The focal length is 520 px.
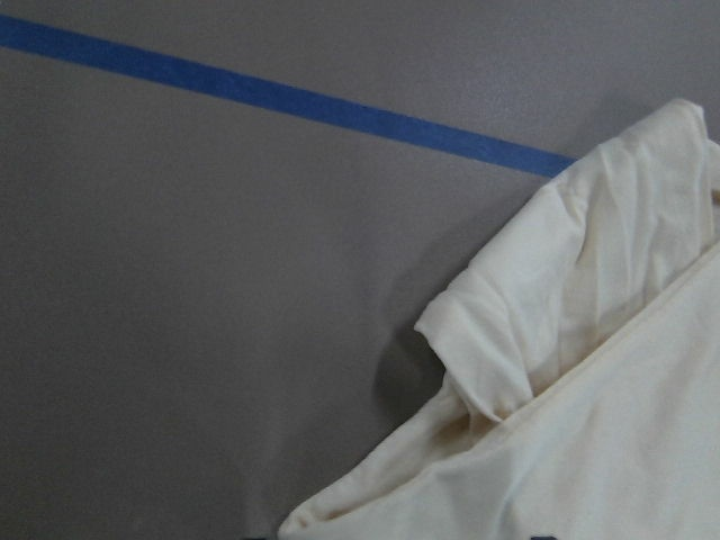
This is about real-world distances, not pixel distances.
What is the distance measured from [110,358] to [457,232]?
115 millimetres

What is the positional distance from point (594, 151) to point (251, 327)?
13.9 centimetres

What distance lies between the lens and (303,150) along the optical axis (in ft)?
0.564

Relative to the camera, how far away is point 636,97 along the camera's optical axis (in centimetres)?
20.5

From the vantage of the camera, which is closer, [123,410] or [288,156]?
[123,410]

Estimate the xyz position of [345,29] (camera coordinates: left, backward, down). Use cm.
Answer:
(0.5, -18.2, -8.5)

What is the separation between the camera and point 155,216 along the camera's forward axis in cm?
15.8

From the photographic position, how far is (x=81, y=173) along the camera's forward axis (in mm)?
155

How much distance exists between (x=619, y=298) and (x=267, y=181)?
128 mm

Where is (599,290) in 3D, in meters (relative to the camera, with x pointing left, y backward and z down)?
(-0.083, -0.183, 0.006)

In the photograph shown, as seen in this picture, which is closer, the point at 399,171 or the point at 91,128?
the point at 91,128

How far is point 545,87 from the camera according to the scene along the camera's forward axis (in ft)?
0.644

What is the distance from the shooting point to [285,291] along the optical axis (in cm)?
16.4

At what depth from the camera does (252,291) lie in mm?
161

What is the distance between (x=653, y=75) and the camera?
0.209 meters

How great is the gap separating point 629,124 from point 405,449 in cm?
14.9

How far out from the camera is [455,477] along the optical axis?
0.156 meters

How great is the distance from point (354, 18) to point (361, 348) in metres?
0.114

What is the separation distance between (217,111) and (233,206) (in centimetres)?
3.1

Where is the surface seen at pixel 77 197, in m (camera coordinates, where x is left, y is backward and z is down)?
(0.083, -0.153, -0.022)
